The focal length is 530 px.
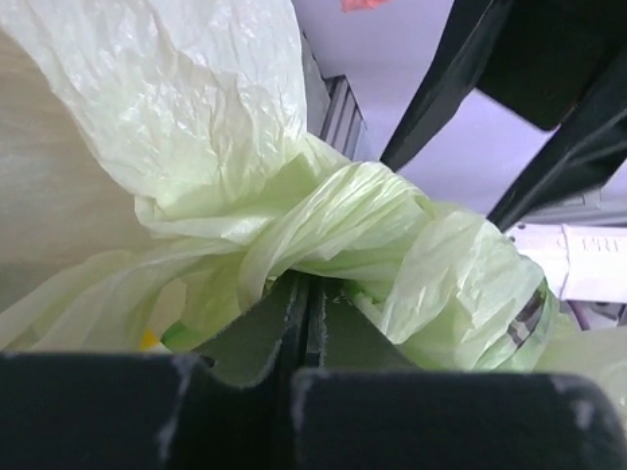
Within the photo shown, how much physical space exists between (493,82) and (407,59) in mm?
445

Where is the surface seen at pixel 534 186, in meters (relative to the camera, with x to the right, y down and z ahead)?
(0.073, -0.016, 0.171)

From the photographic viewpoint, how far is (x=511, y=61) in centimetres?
21.4

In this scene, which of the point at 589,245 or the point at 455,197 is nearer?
the point at 589,245

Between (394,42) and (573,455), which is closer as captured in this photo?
(573,455)

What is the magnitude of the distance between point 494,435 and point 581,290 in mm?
434

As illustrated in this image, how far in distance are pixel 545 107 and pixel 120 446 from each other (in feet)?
0.74

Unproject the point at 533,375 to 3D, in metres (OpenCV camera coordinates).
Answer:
(0.014, 0.009, 0.033)

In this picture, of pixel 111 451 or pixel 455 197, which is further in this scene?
pixel 455 197

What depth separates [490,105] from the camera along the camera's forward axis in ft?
2.18

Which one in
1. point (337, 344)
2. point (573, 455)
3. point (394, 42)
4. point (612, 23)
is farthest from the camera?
point (394, 42)

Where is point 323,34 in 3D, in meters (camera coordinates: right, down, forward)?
(0.013, -0.246, 0.632)

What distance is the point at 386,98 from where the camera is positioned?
694 mm

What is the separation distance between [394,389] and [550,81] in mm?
211

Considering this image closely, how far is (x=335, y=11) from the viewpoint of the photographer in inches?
23.94

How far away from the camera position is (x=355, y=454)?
3.1 centimetres

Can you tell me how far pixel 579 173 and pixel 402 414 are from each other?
7.70 inches

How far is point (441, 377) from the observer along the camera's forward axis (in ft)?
0.11

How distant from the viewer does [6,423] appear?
0.107 feet

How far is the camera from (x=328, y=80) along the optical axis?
0.68 m

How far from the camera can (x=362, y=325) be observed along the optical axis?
0.309ft

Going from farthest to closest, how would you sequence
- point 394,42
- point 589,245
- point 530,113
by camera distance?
point 394,42 → point 589,245 → point 530,113

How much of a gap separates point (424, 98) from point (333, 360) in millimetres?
131
